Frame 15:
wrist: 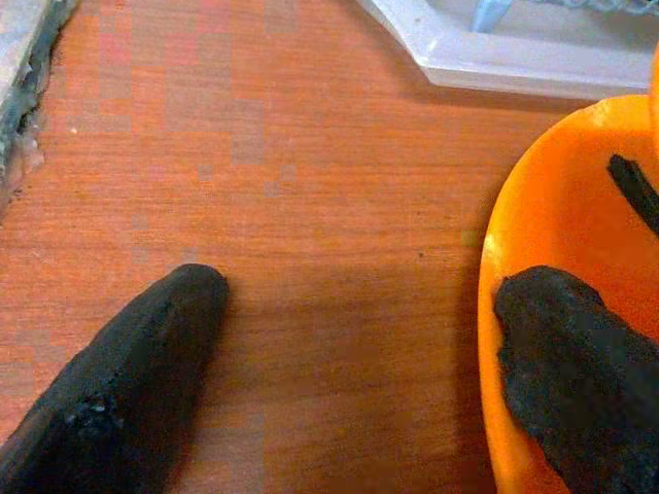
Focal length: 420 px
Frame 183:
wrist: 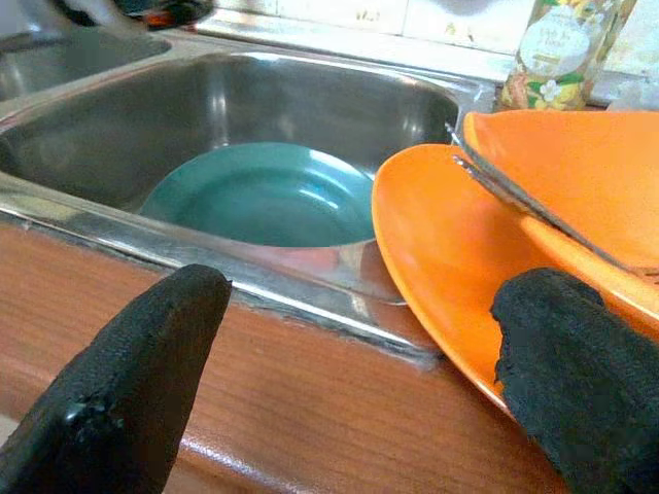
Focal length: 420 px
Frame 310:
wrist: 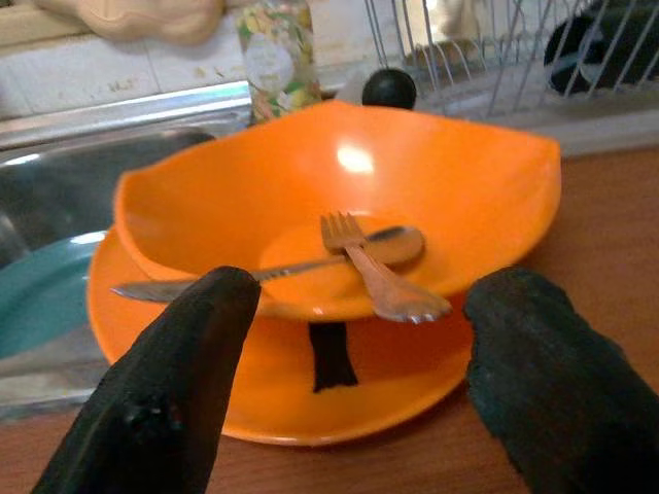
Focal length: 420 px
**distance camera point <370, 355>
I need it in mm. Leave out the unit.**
170

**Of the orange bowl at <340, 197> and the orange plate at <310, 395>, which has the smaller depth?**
orange plate

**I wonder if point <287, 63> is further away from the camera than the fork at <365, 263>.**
yes

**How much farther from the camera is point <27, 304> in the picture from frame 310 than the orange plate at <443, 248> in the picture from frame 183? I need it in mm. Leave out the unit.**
212

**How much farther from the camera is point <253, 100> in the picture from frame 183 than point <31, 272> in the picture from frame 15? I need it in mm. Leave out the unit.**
454

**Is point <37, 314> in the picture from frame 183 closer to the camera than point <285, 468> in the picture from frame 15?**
no

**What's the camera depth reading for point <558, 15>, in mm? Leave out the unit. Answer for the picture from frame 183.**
380

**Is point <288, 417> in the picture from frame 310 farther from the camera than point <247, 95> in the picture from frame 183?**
no

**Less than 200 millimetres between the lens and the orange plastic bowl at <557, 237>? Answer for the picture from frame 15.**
yes

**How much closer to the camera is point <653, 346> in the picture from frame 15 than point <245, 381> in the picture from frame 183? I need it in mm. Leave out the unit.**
83

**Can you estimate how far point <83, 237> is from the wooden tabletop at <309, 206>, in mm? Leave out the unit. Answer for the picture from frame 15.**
61

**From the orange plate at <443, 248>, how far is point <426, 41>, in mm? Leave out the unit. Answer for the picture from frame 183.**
440

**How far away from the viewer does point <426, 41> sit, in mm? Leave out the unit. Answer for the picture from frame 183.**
541

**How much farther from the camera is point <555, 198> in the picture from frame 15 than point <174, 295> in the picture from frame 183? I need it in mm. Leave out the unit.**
44

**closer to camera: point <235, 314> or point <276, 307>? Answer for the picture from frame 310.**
point <235, 314>

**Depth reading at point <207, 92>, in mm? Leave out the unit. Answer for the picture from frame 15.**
149

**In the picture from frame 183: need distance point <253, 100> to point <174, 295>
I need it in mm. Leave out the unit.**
516

